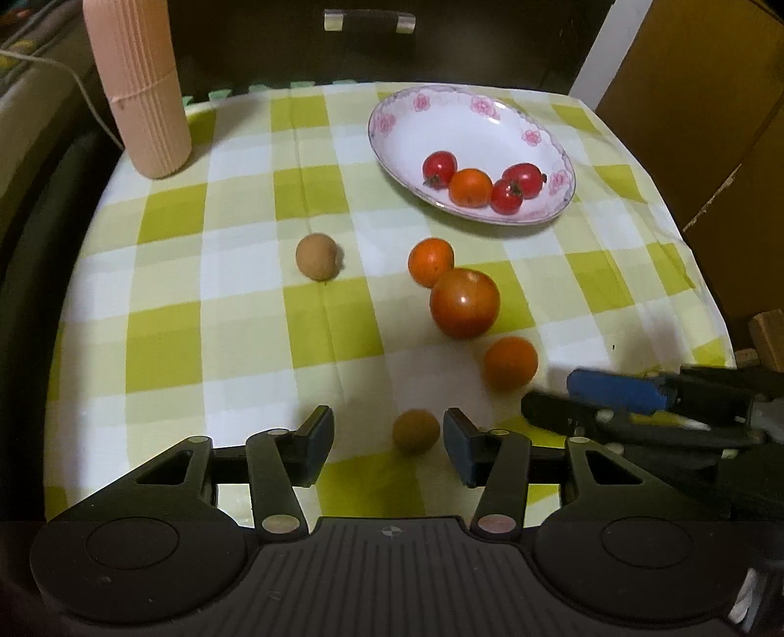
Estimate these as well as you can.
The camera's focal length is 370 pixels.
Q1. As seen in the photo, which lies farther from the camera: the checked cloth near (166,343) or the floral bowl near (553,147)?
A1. The floral bowl.

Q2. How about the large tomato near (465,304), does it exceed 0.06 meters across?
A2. No.

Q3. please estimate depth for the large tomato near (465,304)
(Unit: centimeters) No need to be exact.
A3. About 21 centimeters.

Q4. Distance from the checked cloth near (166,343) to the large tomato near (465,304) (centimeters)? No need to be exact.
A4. About 18 centimeters.

